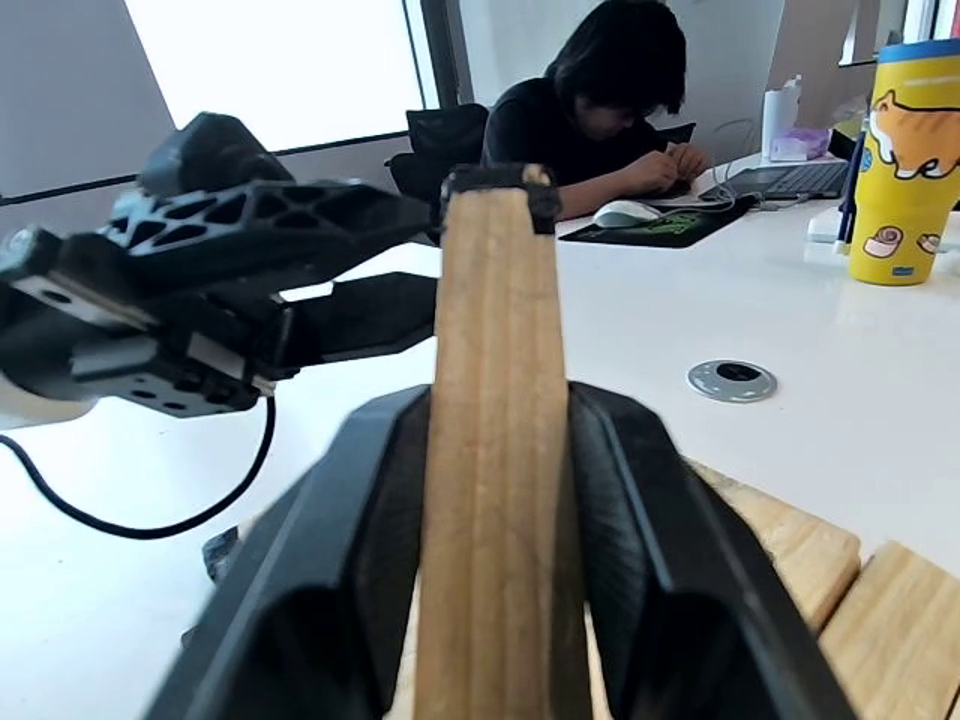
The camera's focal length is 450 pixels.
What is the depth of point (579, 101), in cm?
98.0
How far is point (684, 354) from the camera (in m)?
0.383
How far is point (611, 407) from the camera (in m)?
0.078
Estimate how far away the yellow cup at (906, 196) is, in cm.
37.9
